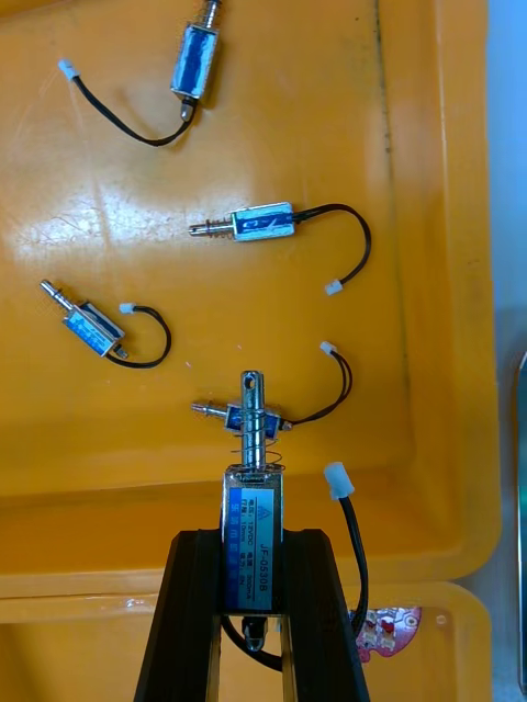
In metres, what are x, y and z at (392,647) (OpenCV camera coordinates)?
(0.087, 0.191, 0.265)

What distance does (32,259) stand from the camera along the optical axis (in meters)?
0.244

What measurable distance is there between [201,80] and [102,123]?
0.059 m

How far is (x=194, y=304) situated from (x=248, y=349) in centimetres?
3.9

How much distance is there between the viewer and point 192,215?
228mm

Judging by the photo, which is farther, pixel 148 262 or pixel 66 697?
pixel 66 697

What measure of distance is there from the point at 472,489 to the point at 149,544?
16.2cm

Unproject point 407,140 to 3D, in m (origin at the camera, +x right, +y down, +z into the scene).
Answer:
(0.070, -0.090, 0.193)

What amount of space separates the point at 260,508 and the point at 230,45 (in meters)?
0.210

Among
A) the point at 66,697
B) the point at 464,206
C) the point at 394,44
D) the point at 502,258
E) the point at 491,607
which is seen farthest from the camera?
the point at 66,697

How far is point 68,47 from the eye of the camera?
0.213 metres

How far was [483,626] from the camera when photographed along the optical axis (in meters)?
0.198

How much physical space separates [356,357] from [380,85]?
135mm

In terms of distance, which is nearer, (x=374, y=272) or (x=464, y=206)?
(x=464, y=206)

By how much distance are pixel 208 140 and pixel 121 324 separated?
110mm

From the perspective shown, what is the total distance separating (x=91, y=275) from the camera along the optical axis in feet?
0.796

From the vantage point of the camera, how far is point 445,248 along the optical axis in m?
0.159

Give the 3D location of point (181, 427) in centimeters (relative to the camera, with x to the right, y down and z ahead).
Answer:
(-4.3, 5.3, 26.1)

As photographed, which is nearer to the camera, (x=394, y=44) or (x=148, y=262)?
(x=394, y=44)

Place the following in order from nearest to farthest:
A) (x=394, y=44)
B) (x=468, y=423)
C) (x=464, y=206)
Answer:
(x=464, y=206) < (x=468, y=423) < (x=394, y=44)

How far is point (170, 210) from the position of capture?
229 mm

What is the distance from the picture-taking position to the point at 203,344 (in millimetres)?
246

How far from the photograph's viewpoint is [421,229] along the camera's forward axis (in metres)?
0.188
